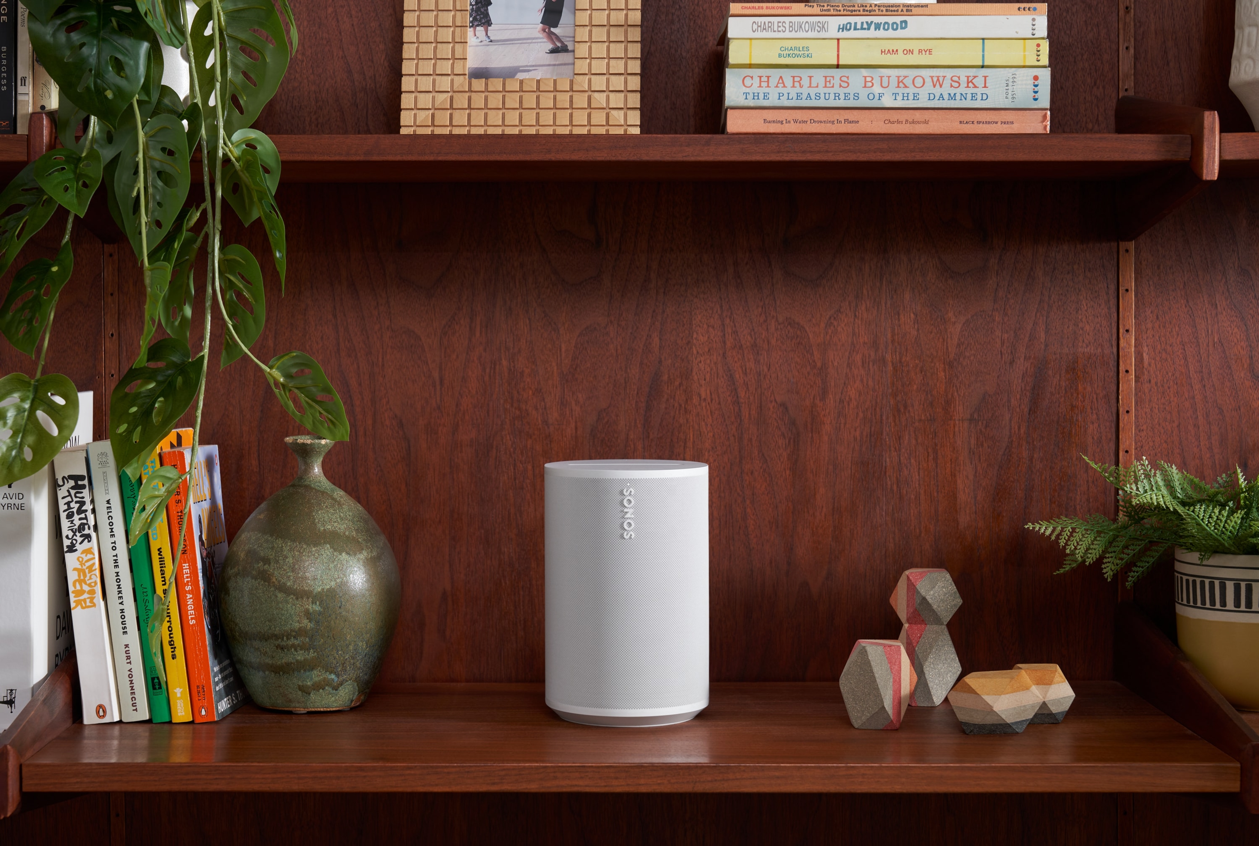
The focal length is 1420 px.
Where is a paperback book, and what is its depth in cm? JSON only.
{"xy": [889, 88], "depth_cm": 102.7}
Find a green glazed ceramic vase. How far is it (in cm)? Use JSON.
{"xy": [310, 594], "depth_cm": 102.4}
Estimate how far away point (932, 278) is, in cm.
115.8
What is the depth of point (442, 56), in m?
1.071
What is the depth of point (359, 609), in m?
1.038
